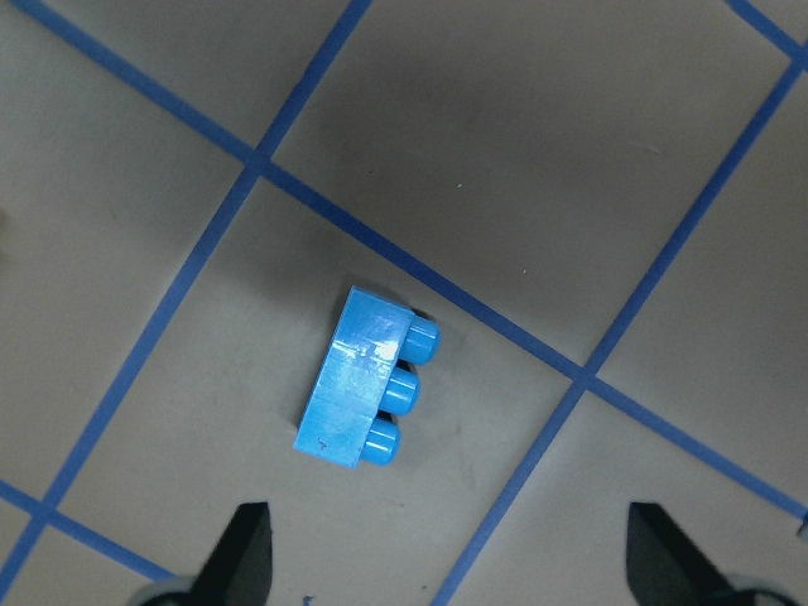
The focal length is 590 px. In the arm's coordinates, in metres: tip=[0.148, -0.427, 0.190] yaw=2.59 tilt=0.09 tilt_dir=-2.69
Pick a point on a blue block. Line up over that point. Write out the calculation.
Blue block: pixel (362, 381)
Going straight down, the gripper lands at: (417, 397)
Error right in the image ≈ -0.030 m
Error up in the image ≈ 0.009 m
Image right, in the arm's axes = (cos(yaw), sin(yaw)) = (cos(2.59), sin(2.59)) = (-0.852, 0.524)
Image up, in the arm's axes = (-sin(yaw), cos(yaw)) = (-0.524, -0.852)
Move = error right · image right + error up · image up = -0.030 · (-0.852, 0.524) + 0.009 · (-0.524, -0.852) = (0.021, -0.023) m
Target = tip + move = (0.148, -0.427) + (0.021, -0.023) = (0.169, -0.450) m
Length of the move = √(0.021² + (-0.023)²) = 0.031 m
Already lined up (within 0.02 m)? 0.031 ≥ 0.02, so no
